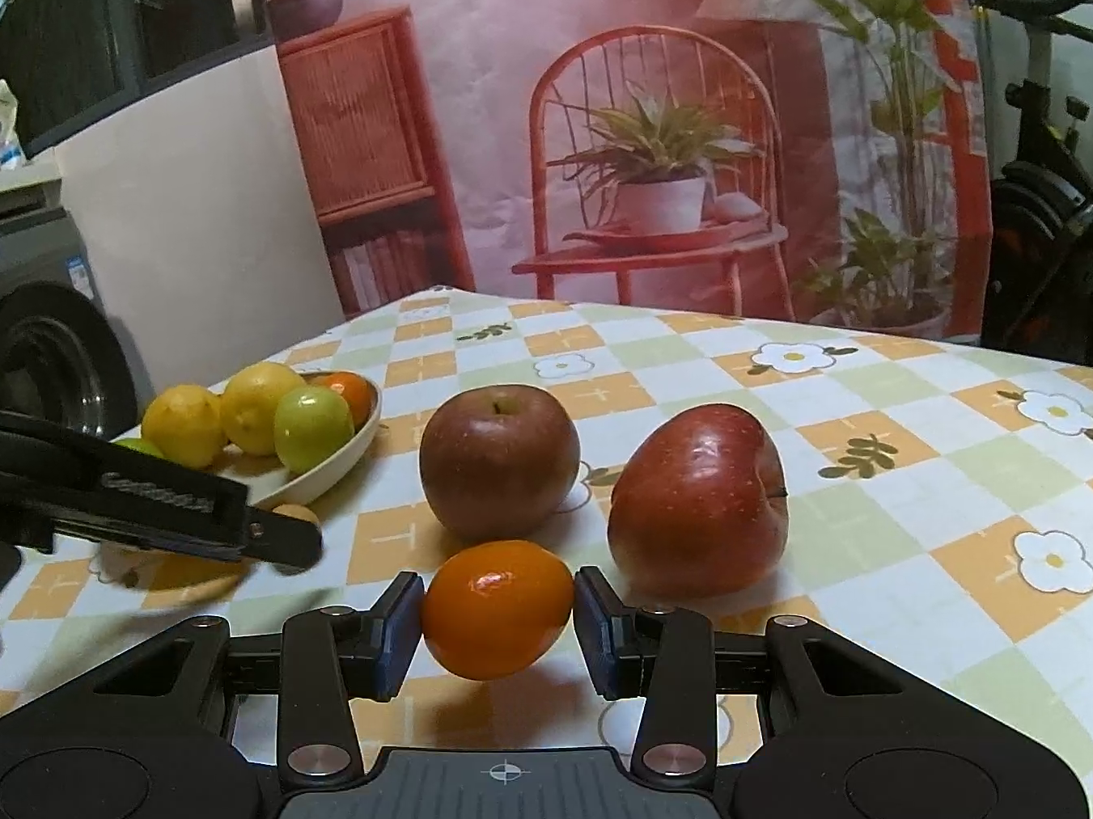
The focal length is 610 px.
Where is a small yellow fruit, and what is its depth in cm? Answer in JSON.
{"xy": [182, 421], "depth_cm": 32.6}
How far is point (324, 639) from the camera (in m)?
0.087
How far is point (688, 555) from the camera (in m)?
0.167
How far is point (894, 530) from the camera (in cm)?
19.8
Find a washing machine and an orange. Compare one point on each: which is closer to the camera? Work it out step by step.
Washing machine: at (24, 338), depth ≈ 91.6 cm
Orange: at (496, 604), depth ≈ 12.9 cm
Depths: 12.9 < 91.6
Closer to the camera: orange
